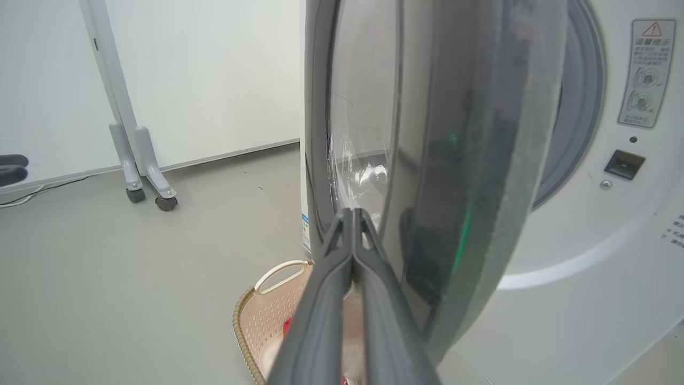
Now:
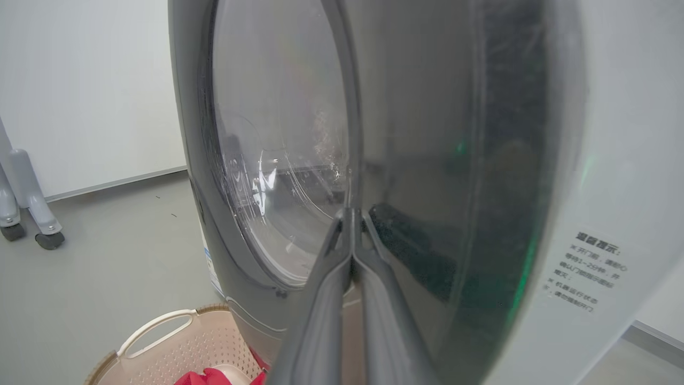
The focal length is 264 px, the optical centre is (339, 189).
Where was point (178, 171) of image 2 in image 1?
[259, 150]
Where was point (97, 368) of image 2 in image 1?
[241, 297]
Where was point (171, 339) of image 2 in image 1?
[289, 282]
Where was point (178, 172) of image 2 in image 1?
[259, 151]
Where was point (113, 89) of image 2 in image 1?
[213, 75]
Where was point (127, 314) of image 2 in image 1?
[239, 264]
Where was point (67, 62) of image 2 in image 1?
[179, 51]
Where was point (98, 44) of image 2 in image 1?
[204, 35]
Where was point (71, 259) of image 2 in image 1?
[187, 218]
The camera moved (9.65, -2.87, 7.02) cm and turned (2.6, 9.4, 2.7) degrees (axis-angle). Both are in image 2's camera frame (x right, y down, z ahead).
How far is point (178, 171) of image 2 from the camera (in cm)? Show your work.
Match in image 1: (259, 150)
Lens distortion: small
Corrected for the turn = (259, 150) rotated by (-2.6, -9.4, -2.7) degrees = (208, 165)
Parallax in x = 208 − 178 = 30 px
Pixels from centre = 208 − 339 = -131 px
Depth = (focal length × move right − pixels from centre × move ahead) ÷ parallax = (264 × 9.65 − (-131) × 7.02) ÷ 30 = (2547.6 − (-919.62)) ÷ 30 = 3467.22 ÷ 30 = 115.6 cm
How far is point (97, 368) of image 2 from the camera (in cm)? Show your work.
Match in image 1: (241, 297)
Lens distortion: too large to triangulate
Depth ≈ 32.6 cm
